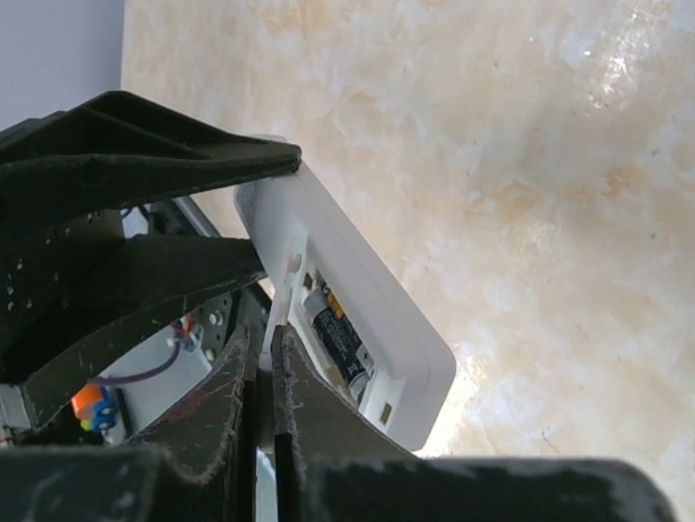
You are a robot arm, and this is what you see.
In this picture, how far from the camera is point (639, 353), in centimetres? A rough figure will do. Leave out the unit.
23
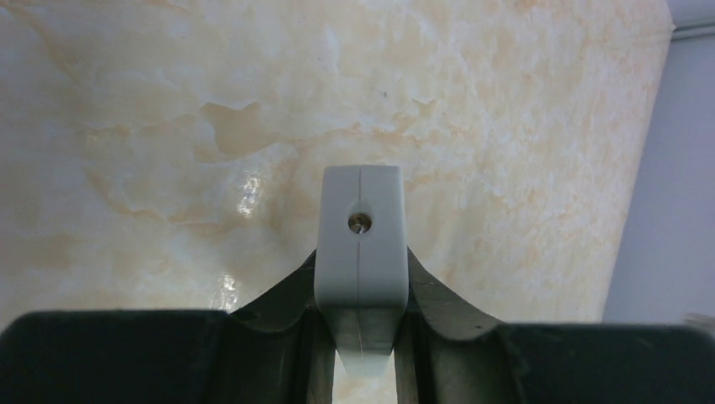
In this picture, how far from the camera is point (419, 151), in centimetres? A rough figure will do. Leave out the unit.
29
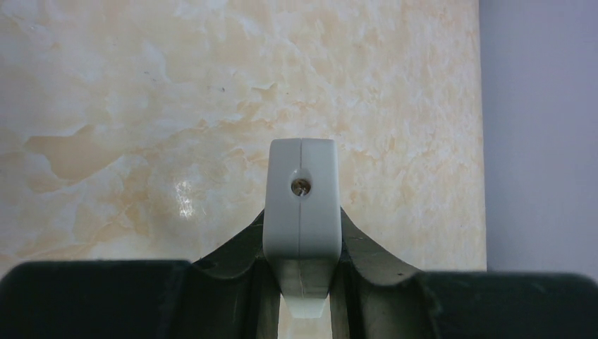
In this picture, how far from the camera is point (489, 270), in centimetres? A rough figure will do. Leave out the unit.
76
